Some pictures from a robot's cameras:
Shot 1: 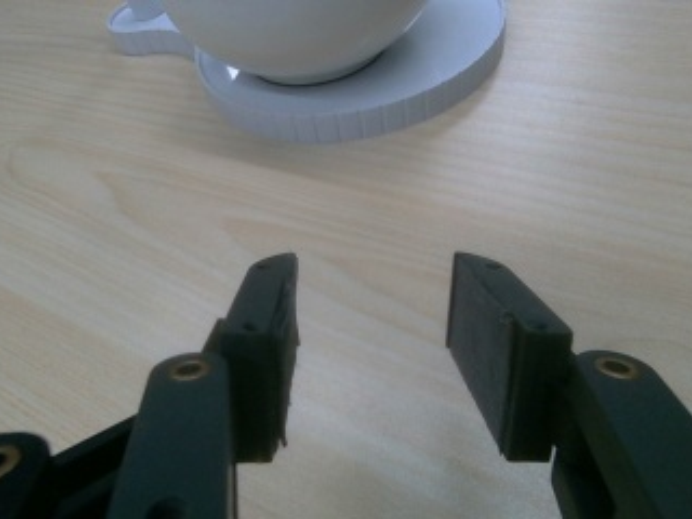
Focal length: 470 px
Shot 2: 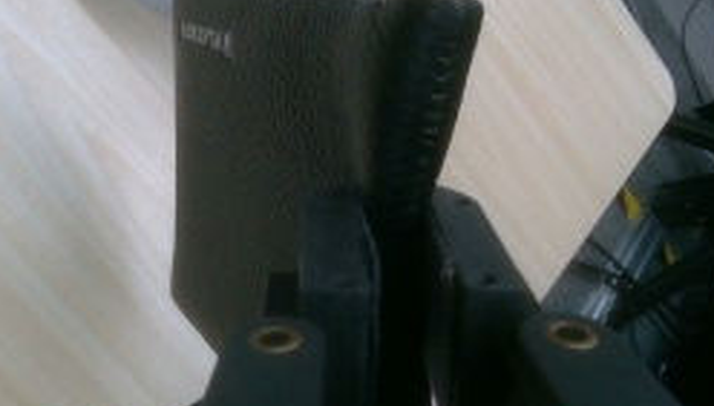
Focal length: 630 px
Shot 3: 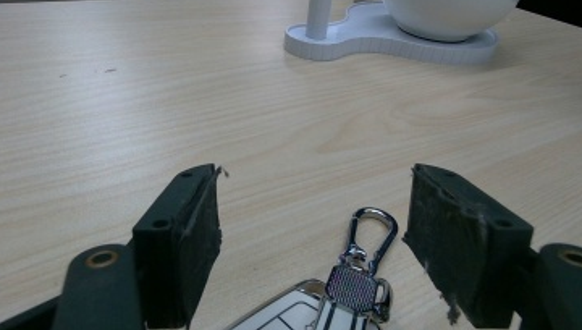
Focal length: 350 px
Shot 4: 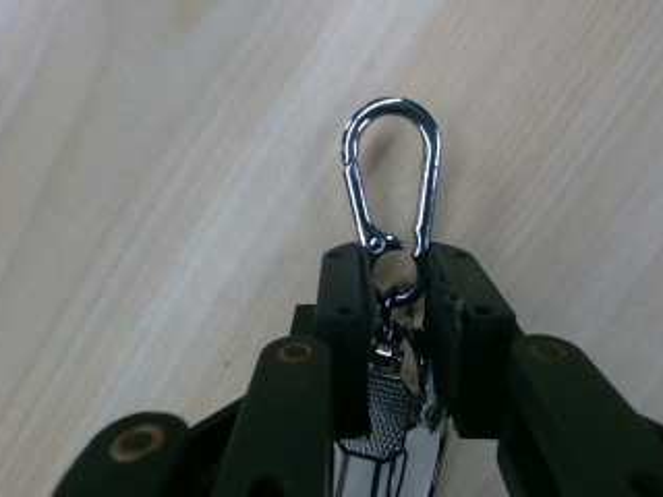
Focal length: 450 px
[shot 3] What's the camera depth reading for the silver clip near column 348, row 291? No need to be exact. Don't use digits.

eleven centimetres

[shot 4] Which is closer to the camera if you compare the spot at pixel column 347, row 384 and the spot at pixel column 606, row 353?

the spot at pixel column 347, row 384

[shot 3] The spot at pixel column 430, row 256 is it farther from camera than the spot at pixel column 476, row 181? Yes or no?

no

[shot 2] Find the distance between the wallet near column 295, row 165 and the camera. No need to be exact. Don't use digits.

thirteen centimetres

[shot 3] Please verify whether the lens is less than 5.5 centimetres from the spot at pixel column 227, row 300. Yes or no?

no

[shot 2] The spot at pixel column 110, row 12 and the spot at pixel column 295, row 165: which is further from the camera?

the spot at pixel column 110, row 12

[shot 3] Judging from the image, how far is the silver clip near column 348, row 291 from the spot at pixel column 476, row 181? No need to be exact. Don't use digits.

thirteen centimetres

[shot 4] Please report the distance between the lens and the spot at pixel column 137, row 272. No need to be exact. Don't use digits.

twelve centimetres

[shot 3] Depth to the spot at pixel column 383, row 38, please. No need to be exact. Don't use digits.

thirty-three centimetres

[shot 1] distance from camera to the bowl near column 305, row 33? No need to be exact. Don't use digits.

eighteen centimetres

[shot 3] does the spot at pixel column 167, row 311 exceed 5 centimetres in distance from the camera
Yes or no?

yes

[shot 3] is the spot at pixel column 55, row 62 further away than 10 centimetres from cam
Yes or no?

yes

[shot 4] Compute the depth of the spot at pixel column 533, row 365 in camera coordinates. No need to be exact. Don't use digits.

six centimetres

